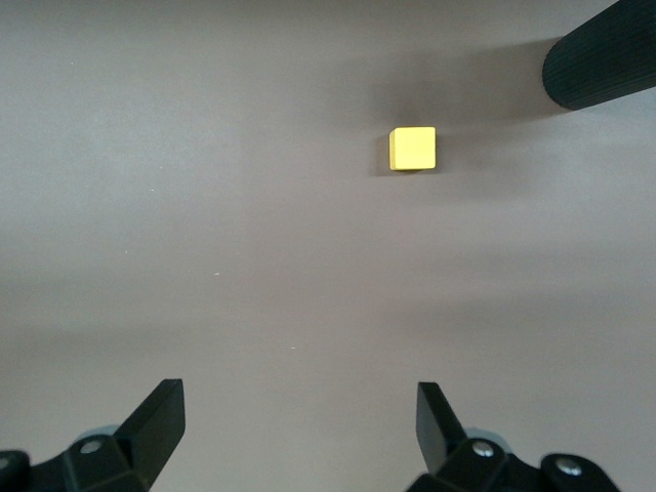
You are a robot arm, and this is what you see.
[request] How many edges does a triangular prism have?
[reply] Nine edges
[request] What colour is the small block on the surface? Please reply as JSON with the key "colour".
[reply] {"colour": "yellow"}
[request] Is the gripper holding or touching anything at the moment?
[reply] No, nothing
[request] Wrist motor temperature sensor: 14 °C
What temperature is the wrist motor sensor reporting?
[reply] 14 °C
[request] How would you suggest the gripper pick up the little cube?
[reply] Grip two opposite sides gently
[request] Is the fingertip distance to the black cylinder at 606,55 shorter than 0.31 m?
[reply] No
